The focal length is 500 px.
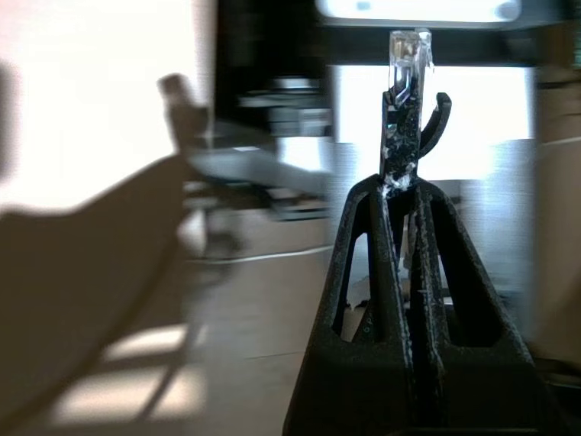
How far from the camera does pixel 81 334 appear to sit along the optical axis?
0.788 feet

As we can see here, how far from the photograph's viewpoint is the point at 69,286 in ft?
0.775

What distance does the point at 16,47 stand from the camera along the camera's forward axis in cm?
21.6

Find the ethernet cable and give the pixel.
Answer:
(408,75)

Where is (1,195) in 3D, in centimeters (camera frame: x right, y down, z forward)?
(-12.0, -1.0, 22.3)

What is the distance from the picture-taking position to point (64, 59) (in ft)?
0.722

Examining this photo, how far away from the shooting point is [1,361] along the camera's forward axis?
0.232 metres

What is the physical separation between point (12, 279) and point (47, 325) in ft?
0.082

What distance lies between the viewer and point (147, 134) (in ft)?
0.764

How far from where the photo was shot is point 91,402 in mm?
246

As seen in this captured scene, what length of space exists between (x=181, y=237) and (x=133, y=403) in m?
0.085

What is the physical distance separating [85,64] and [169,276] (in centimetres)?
10.1

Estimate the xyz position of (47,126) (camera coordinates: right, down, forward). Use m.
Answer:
(-0.101, -0.039, 0.223)

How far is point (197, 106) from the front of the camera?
23.9cm

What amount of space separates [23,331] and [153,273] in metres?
0.058
